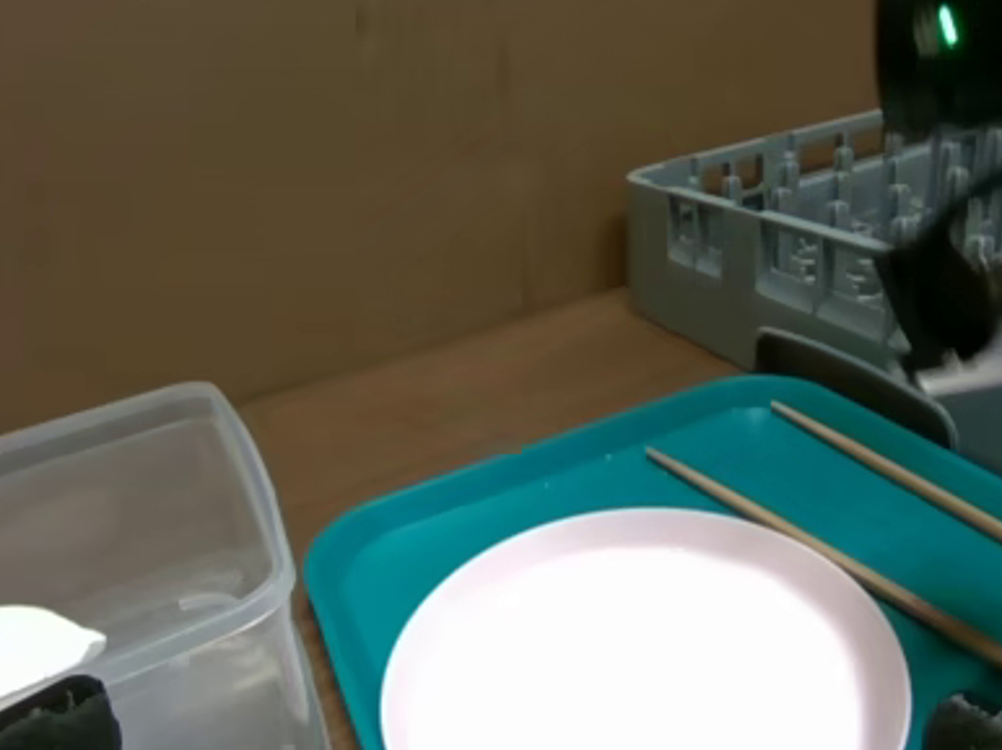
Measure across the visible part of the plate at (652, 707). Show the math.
Real span ≈ 18.2 cm
Edge pixels: (382, 699), (909, 699)
Span in the image = 909 − 382 = 527 px
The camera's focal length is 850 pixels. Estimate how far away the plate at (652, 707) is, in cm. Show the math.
Depth = focal length × real span / span in the image = 850 × 18.2 / 527 = 29.4 cm
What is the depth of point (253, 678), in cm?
24.1
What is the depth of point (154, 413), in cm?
36.5
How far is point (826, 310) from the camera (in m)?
0.472
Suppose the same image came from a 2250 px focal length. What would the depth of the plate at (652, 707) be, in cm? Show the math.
Depth = focal length × real span / span in the image = 2250 × 18.2 / 527 = 77.7 cm
